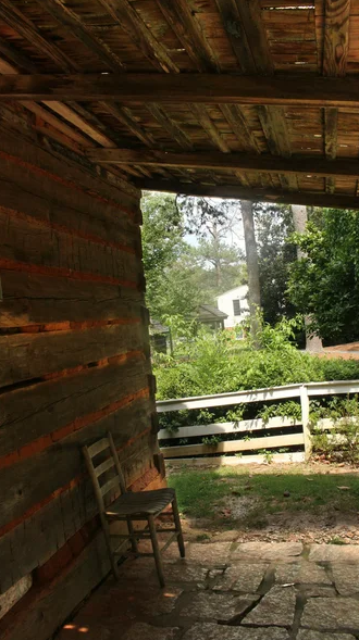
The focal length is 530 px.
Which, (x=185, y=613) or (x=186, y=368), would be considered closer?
(x=185, y=613)

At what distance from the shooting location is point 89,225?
14.3 ft

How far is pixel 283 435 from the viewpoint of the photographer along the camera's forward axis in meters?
8.35

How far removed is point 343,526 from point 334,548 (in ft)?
3.11

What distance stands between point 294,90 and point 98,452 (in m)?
2.83

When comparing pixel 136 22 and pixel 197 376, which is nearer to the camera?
pixel 136 22

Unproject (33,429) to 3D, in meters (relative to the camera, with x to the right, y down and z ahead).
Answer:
(-0.88, 0.66, 3.21)

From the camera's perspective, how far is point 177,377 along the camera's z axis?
962 centimetres

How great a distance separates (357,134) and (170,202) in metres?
18.4

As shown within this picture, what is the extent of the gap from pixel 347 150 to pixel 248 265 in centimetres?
1762

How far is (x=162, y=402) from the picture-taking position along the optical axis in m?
8.81

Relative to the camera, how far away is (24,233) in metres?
3.29

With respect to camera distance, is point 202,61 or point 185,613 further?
point 185,613

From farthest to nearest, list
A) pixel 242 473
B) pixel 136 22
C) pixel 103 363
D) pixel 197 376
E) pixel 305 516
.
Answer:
pixel 197 376
pixel 242 473
pixel 305 516
pixel 103 363
pixel 136 22

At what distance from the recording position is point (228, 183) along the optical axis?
17.3 feet

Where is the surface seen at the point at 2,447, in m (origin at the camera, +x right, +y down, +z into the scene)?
(-0.95, 0.69, 2.87)

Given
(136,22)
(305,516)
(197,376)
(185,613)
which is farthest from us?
(197,376)

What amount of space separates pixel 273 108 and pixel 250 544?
3623 mm

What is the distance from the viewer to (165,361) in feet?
37.0

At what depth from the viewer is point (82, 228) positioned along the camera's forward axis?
418 centimetres

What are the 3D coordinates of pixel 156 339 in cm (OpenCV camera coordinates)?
(-101, 85, 2312)

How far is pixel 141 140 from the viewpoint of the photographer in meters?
4.11

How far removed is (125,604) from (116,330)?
86.2 inches
